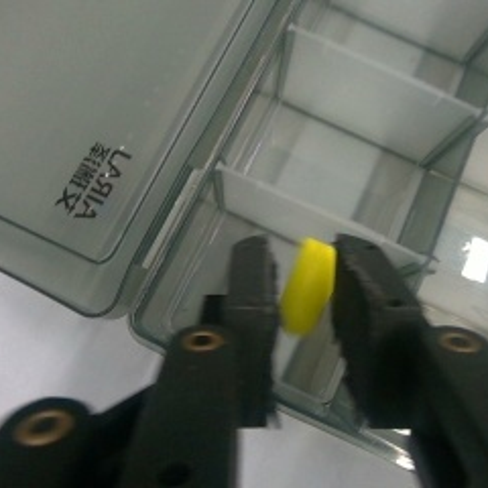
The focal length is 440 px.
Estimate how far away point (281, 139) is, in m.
0.168
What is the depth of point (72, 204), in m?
0.149
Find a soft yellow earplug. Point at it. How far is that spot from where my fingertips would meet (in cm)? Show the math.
Where the fingertips would meet: at (302, 273), depth ≈ 11.4 cm
Soft yellow earplug: at (308, 291), depth ≈ 8.9 cm
Ahead = object depth − fingertip depth = 8.9 − 11.4 = -2.5 cm
Right of the fingertips ≈ -0.1 cm
Down from the fingertips ≈ 0.2 cm
Distance = √(ahead² + right² + down²) = √((-2.5)² + (-0.1)² + 0.2²) = 2.5 cm
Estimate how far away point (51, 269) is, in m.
0.146
